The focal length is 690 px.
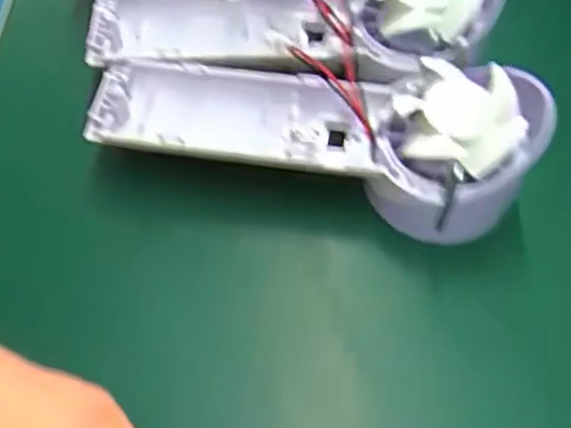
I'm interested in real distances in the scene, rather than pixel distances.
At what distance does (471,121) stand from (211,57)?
11.1 cm

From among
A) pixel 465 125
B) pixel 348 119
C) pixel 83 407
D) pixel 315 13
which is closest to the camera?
pixel 83 407

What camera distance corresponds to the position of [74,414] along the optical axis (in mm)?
182

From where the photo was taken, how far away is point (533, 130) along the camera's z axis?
0.254 meters

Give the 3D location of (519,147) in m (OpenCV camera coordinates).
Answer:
(0.085, -0.024, 0.252)

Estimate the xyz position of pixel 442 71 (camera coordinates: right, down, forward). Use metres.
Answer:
(0.061, -0.056, 0.271)

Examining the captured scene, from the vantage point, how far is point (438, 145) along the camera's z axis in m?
0.255

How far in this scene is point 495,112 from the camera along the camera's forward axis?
0.843 feet

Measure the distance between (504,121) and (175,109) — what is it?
0.445 feet

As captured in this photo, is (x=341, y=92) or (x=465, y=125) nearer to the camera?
(x=465, y=125)

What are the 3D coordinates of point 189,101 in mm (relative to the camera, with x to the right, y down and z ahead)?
(-41, -48, 299)

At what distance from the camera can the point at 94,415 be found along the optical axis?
7.31 inches

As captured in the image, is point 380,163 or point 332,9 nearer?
point 380,163

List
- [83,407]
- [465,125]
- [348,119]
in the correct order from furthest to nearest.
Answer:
1. [348,119]
2. [465,125]
3. [83,407]

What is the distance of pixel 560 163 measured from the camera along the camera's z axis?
67.8 cm

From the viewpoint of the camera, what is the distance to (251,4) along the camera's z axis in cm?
31.7

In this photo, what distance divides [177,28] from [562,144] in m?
0.457

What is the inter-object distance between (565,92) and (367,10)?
348 mm

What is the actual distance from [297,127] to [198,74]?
0.048 meters

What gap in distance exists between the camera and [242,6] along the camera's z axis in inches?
12.50

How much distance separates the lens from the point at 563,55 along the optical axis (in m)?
0.551

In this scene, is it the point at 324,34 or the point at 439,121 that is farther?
the point at 324,34
